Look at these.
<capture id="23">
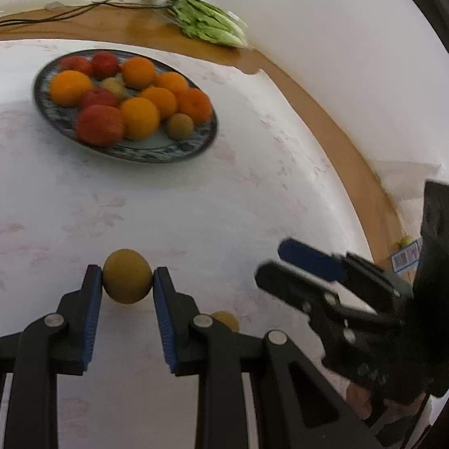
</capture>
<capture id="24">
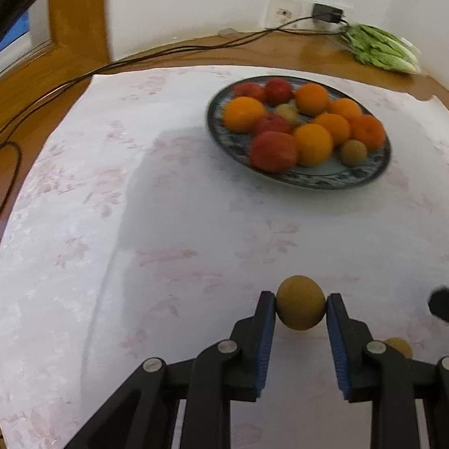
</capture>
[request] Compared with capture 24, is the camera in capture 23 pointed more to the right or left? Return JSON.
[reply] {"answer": "right"}
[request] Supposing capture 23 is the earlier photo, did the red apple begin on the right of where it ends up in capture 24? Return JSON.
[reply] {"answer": "no"}
